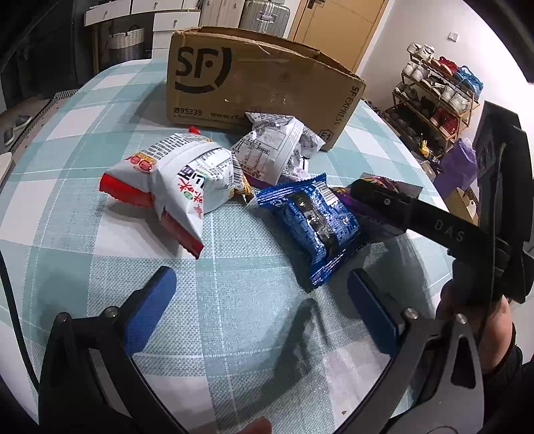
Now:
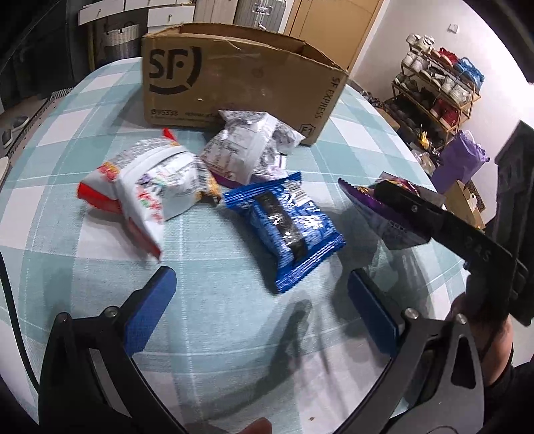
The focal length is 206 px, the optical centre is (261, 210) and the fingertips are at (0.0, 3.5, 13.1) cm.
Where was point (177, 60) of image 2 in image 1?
[206, 60]
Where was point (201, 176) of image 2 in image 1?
[235, 173]
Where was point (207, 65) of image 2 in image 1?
[236, 67]
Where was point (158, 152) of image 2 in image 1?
[195, 146]
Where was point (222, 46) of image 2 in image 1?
[251, 49]
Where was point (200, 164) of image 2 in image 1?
[235, 161]
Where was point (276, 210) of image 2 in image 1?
[309, 208]
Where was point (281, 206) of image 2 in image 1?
[313, 205]
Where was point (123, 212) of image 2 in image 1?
[155, 206]
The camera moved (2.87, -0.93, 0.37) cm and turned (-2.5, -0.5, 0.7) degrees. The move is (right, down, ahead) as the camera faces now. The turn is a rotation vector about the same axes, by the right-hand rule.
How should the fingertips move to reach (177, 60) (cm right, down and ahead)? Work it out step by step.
In image 1: (206, 60)
Lens distortion: too large to triangulate
Estimated depth ≈ 15.9 cm
Right of the camera ≈ -8.8 cm
Down from the camera ≈ -15.6 cm
From the fingertips = (right, down, depth) - fingertips = (-8.8, -15.6, 15.9) - (0.0, 3.5, 13.1) = (-8.8, -19.1, 2.8) cm
Between the fingers? no
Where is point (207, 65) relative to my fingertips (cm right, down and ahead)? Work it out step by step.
In image 1: (236, 67)
Lens distortion: too large to triangulate
Estimated depth ≈ 16.9 cm
Right of the camera ≈ -5.6 cm
Down from the camera ≈ -15.0 cm
From the fingertips = (right, down, depth) - fingertips = (-5.6, -15.0, 16.9) - (0.0, 3.5, 13.1) = (-5.6, -18.5, 3.8) cm
Between the fingers? no
